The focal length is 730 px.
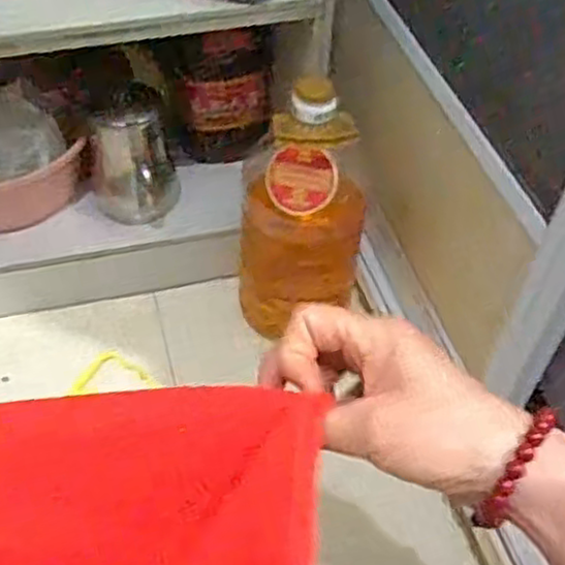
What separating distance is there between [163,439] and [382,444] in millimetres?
96

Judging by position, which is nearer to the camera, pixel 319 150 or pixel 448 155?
pixel 319 150

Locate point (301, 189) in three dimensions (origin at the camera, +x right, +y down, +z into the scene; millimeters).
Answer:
(19, -99, 823)

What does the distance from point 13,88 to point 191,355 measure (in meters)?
0.408

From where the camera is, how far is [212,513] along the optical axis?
312mm

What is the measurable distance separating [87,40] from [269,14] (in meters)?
0.197

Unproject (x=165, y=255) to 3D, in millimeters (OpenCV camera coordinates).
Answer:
(-175, -37, 1101)

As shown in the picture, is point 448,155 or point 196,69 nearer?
point 448,155

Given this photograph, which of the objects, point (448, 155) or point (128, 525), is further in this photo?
point (448, 155)

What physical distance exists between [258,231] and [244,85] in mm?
252

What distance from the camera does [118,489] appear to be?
12.15 inches

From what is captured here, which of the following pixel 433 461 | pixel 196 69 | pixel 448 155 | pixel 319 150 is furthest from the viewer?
pixel 196 69

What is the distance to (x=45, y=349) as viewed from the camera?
101.6 cm

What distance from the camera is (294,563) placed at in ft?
1.008

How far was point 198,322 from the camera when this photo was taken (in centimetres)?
105.5

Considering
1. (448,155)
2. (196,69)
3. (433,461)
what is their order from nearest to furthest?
(433,461), (448,155), (196,69)

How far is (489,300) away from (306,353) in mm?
604

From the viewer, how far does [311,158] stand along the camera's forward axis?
0.812 m

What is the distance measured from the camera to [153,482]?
1.024 ft

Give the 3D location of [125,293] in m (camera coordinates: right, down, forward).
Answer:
(-0.234, 0.019, 1.085)

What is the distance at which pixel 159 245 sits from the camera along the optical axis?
1096 mm

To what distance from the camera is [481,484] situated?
0.973ft

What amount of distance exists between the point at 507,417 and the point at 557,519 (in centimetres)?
4.5
